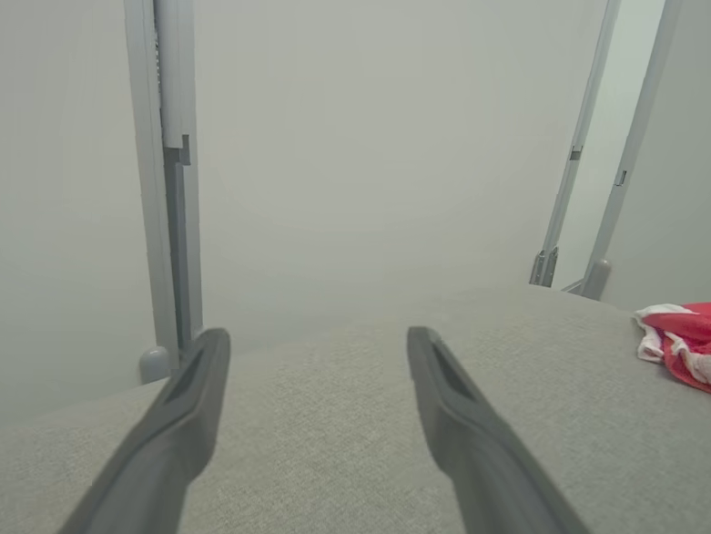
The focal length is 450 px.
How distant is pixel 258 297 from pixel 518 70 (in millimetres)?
664

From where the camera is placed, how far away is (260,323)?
0.681 m

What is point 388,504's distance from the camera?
0.651 feet

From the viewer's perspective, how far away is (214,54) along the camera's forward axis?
20.55 inches

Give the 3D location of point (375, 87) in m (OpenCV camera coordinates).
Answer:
(0.028, -0.266, 0.691)

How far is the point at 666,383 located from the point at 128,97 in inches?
21.88

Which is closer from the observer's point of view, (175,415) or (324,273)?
(175,415)

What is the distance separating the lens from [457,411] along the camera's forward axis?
0.252ft

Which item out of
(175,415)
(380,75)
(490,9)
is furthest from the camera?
(490,9)

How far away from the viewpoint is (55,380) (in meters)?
0.482

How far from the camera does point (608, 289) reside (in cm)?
109.1

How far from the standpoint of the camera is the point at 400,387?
11.77 inches

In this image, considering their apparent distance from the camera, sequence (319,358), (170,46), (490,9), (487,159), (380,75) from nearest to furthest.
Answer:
(319,358), (170,46), (380,75), (490,9), (487,159)

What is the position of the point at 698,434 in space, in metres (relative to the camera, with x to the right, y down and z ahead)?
(0.213, 0.104, 0.276)

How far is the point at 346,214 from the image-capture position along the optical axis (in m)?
0.727

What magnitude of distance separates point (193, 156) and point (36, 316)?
0.833 ft

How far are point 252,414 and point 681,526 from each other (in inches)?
8.85

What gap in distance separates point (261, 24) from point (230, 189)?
0.199 metres

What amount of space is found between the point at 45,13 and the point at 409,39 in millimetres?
488

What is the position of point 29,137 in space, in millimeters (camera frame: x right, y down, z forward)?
(-312, -125, 412)

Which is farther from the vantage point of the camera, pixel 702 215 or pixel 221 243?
pixel 702 215

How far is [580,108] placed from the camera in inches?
43.29

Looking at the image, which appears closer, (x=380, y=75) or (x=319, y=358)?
(x=319, y=358)
